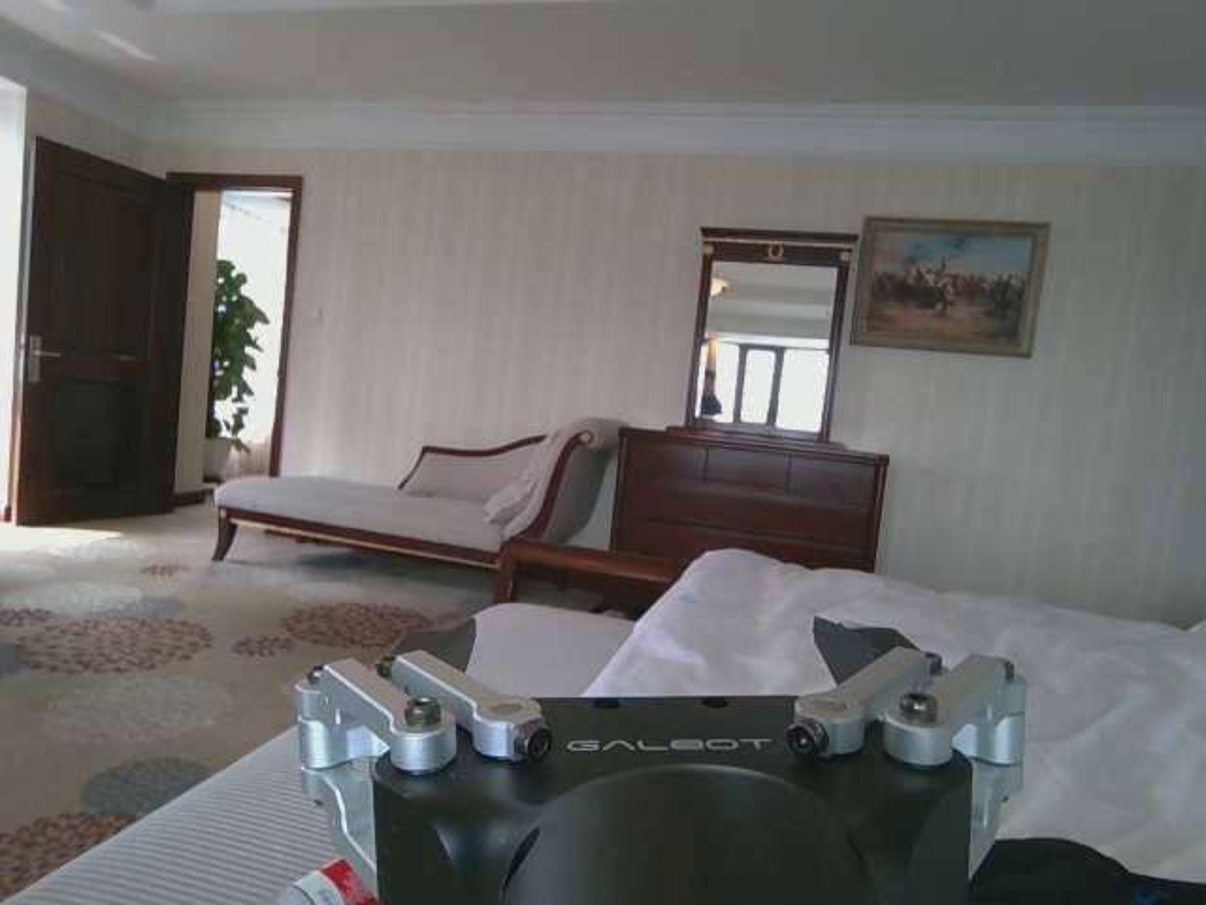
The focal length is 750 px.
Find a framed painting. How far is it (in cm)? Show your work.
Location: (946, 283)
Opposite edges: (857, 277), (1039, 291)
Size in the image = sqrt((1039 - 857)^2 + (291 - 277)^2) = 183 px
Actual size: about 78.8 cm
Distance from the camera = focal length * actual size / size in the image = 750 * 78.8 / 183 = 323.0 cm
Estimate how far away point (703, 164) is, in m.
3.611
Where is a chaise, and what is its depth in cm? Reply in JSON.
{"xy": [406, 498], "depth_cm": 366.4}
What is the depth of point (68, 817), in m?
1.483
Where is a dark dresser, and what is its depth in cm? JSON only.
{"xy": [752, 494], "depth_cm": 317.7}
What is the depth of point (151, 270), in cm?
415.0
